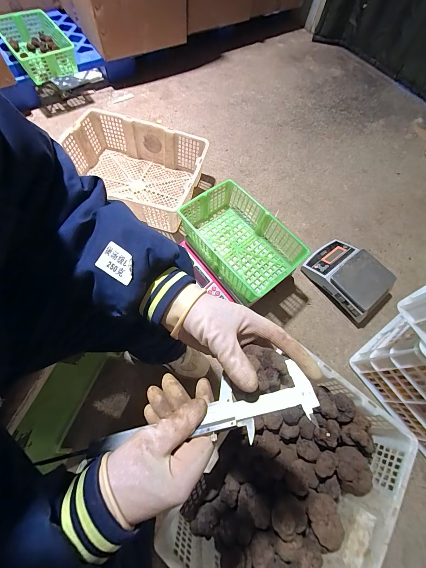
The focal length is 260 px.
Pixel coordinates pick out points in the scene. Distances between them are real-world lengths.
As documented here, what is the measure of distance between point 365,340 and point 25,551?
885 millimetres

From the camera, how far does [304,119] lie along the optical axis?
127.7 cm

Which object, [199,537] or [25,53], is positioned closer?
[199,537]

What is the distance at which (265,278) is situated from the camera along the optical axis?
77.4 centimetres

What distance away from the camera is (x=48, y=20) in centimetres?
97.2

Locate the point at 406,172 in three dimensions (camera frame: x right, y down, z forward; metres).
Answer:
(0.907, -0.532, 1.167)

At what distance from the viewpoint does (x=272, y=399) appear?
26.3 cm

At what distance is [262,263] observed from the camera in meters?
0.789

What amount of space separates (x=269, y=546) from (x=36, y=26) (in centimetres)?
185.5

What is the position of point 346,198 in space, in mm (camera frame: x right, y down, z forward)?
(572, -372, 1081)

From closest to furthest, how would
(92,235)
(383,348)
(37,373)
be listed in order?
(92,235), (37,373), (383,348)

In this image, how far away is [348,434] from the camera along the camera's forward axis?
623mm

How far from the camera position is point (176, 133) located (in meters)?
0.896

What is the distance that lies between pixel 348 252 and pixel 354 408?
49.0 cm

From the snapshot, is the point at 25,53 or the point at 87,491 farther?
the point at 25,53

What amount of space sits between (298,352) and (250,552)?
558 millimetres

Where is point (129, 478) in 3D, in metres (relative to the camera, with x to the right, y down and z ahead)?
(-0.066, 0.152, 0.224)

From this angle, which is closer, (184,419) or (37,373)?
(184,419)

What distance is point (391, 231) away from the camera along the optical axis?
3.376 ft

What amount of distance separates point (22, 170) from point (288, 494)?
75.3cm

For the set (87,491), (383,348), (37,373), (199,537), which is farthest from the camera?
(383,348)

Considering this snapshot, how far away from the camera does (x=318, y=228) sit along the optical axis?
99.4cm

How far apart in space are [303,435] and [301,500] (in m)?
0.125
